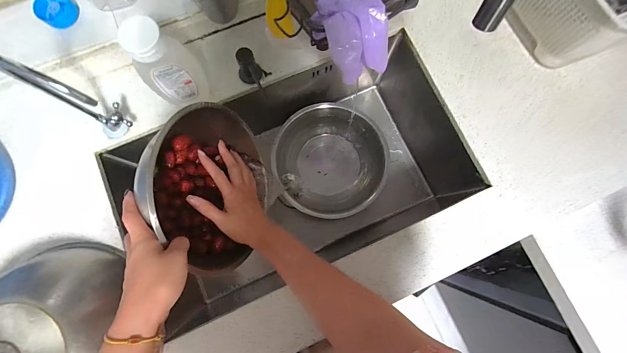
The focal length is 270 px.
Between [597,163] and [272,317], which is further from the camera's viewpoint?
[597,163]

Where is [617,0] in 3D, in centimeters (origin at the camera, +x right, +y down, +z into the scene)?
(41.5, -23.9, 37.5)

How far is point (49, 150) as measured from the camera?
538 millimetres

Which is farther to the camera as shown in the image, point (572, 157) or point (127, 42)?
point (572, 157)

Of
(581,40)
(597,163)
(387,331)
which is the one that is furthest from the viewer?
(597,163)

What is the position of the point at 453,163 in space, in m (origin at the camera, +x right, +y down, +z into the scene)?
(0.297, -0.028, 0.583)

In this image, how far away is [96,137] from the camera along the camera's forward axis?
589mm

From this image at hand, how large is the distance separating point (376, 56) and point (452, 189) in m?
0.384

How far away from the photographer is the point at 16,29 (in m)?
0.468

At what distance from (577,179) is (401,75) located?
400 millimetres

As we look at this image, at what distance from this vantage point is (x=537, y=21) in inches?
18.95

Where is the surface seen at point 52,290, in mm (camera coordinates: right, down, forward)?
(-382, 167, 402)

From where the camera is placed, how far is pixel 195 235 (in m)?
0.419

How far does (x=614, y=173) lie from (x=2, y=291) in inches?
39.59

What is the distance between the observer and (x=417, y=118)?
2.153 feet

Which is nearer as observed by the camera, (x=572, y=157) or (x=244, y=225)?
(x=244, y=225)

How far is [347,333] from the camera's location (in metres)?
0.328

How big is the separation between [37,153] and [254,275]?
1.649 ft

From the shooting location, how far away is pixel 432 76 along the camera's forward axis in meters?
0.526

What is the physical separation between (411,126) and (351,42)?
15.45 inches

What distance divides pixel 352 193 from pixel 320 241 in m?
0.157

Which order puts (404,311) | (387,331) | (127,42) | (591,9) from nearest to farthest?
(387,331) < (127,42) < (591,9) < (404,311)

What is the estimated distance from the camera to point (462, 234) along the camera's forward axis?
48.2 cm
